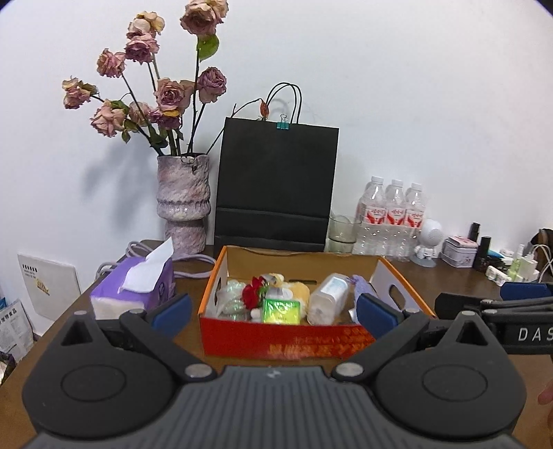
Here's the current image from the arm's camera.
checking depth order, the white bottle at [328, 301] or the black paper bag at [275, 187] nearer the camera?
white bottle

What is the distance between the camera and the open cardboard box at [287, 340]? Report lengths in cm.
29.6

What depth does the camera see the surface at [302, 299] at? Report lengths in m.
0.375

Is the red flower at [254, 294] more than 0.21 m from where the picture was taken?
yes

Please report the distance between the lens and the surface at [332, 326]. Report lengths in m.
0.288

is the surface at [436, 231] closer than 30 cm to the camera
no

